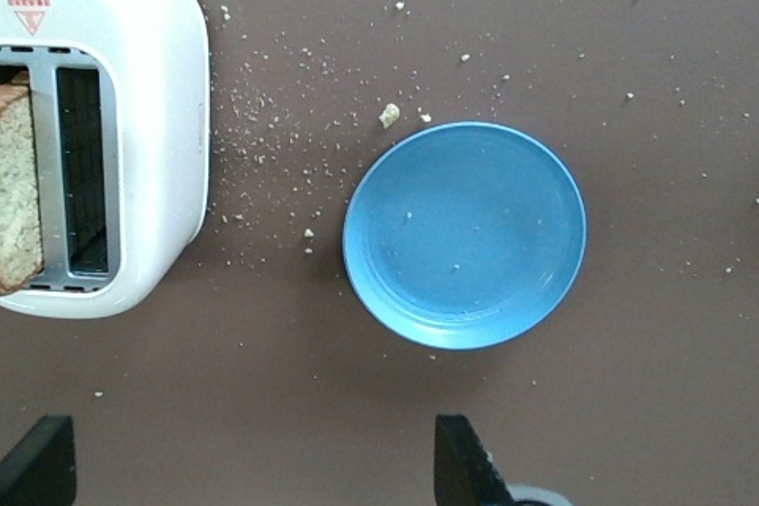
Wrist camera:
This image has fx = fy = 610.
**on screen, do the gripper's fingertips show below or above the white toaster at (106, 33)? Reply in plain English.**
In the image, the gripper's fingertips are below the white toaster at (106, 33).

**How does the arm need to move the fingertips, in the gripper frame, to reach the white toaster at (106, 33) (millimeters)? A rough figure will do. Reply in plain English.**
The TCP reaches the white toaster at (106, 33) after a tool-frame translation of 94mm to the left, 137mm up and 184mm forward.

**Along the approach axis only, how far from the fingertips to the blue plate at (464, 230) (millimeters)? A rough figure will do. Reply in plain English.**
To be level with the blue plate at (464, 230), the gripper must still advance 356mm.

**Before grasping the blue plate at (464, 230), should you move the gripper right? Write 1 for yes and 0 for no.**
1

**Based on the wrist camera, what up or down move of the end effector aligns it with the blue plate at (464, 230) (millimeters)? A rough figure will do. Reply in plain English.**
Looking through the wrist camera, the vertical separation between the gripper's forward line and the blue plate at (464, 230) is 3mm up.

